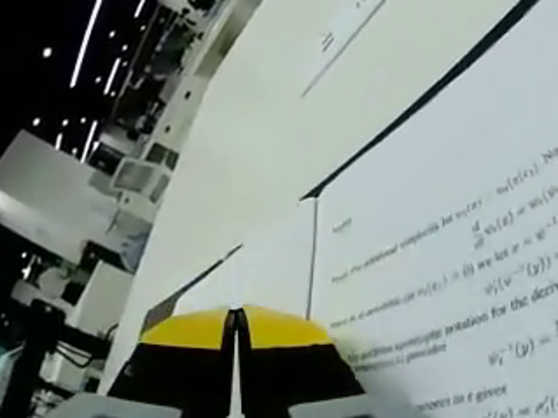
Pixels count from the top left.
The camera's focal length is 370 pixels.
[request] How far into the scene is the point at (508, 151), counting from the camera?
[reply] 0.08 m
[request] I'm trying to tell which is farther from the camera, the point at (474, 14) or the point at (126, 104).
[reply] the point at (126, 104)
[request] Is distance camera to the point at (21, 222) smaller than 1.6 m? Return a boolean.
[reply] false
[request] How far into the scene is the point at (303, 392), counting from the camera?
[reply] 0.07 m
